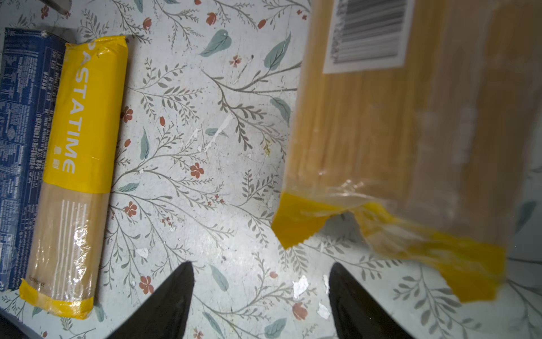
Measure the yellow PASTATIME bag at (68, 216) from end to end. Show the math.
Real size ≈ 26.4 cm
Opposite edges: (53, 313), (97, 39)
Size in pixels = √((97 − 53)² + (313 − 39)²) = 278 px
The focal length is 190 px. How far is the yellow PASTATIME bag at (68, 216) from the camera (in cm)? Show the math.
Distance = focal length × real size ÷ size in pixels = 190 × 26.4 ÷ 278 = 18.0 cm
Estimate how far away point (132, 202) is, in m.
0.201
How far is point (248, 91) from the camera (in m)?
0.170
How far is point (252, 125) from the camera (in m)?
0.169
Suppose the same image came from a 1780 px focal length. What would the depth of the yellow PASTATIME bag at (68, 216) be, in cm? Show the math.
Distance = focal length × real size ÷ size in pixels = 1780 × 26.4 ÷ 278 = 169.0 cm
